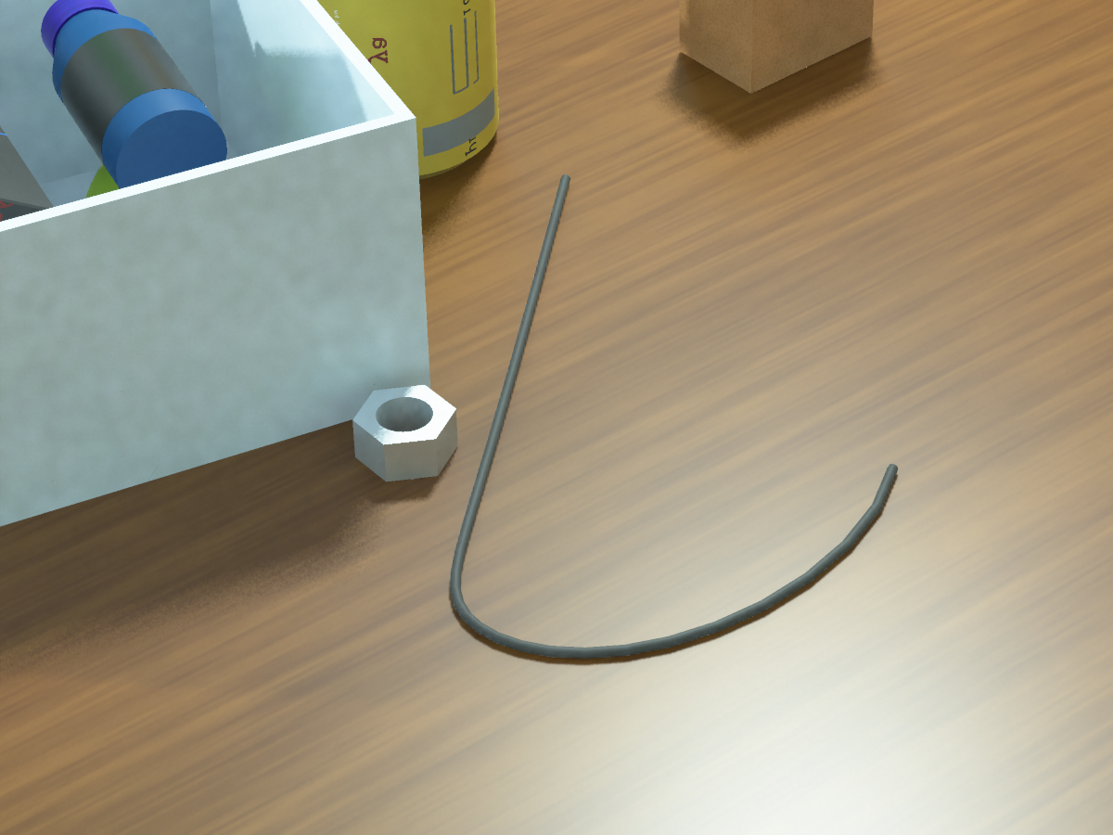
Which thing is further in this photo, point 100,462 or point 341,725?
point 100,462

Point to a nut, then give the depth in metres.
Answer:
(405, 433), 1.206 metres

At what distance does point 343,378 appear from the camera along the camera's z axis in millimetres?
1229

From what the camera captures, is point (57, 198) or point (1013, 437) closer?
point (1013, 437)

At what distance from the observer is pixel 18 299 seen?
1147 mm

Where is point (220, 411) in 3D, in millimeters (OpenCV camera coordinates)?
(-119, -2, 1212)

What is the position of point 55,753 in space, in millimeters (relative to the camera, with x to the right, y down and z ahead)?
(-162, 108, 1104)

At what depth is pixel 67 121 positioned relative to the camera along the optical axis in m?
1.351

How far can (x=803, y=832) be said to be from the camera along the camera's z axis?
1.068 metres

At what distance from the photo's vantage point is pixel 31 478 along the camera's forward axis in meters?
1.191

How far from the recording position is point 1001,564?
1.169 metres

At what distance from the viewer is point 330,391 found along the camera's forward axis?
123.0 cm

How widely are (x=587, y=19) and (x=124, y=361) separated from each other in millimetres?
356

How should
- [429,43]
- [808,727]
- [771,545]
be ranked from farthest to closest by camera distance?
[429,43] → [771,545] → [808,727]

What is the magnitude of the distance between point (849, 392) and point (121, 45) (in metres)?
0.294

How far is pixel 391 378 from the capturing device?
1239 mm

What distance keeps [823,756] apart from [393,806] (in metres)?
0.138

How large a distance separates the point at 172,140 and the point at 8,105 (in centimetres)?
14.0
